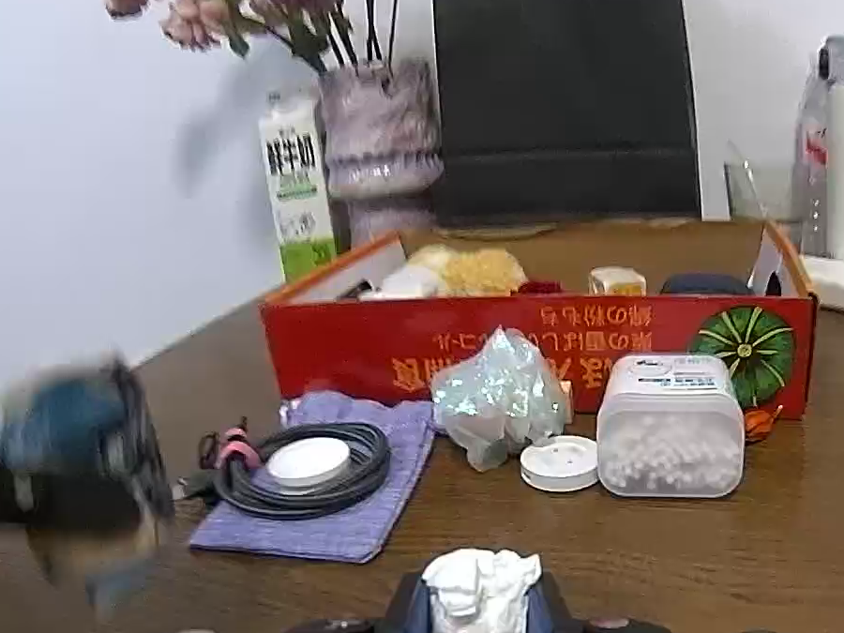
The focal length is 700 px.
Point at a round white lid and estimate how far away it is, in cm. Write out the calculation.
Position in the image: (561, 464)
Edge pixels: (519, 464), (597, 464)
Size in the image = 597 - 519 = 78 px
True size ~ 3.6 cm
Distance from the camera = focal length * true size / size in the image = 700 * 3.6 / 78 = 32.3 cm
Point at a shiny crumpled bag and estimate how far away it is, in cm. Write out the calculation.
Position in the image: (500, 401)
Edge pixels: (451, 440), (549, 366)
Size in the image = sqrt((549 - 451)**2 + (440 - 366)**2) = 123 px
True size ~ 6.0 cm
Distance from the camera = focal length * true size / size in the image = 700 * 6.0 / 123 = 34.1 cm
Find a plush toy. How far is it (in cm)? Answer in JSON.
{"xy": [467, 270], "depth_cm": 54.4}
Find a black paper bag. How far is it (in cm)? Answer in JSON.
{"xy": [565, 87], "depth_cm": 60.1}
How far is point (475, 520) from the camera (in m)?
0.307
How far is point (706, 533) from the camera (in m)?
0.278
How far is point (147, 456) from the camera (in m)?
0.200
